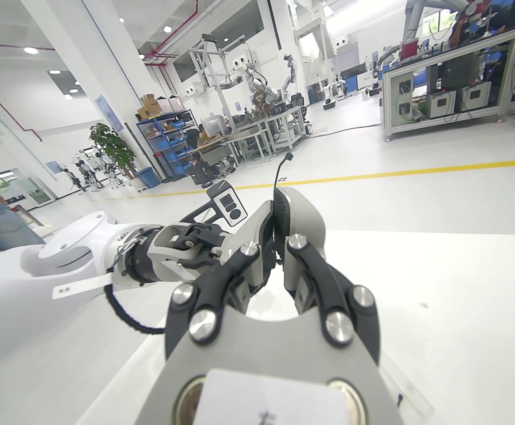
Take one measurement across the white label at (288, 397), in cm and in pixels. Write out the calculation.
Physical size: about 3.5 cm
Edge pixels: (201, 397), (345, 397)
Apparent size = 345 - 201 = 144 px
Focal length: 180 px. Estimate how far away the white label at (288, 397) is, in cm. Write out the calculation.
Depth = focal length * physical size / apparent size = 180 * 3.5 / 144 = 4.4 cm
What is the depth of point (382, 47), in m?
4.640
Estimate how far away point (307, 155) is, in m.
3.363
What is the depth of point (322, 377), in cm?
4.9
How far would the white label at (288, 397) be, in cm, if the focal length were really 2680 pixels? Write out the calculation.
Depth = focal length * physical size / apparent size = 2680 * 3.5 / 144 = 65.1 cm
